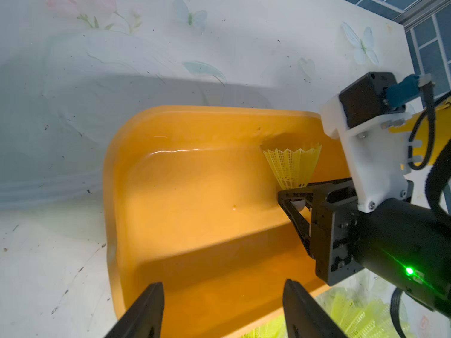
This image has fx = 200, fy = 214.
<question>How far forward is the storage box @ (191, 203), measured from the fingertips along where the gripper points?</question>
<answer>4.3 in.</answer>
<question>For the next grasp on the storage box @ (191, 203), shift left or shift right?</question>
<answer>Left.</answer>
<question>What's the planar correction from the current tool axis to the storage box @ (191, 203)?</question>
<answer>1.3 in left, 1.3 in down.</answer>
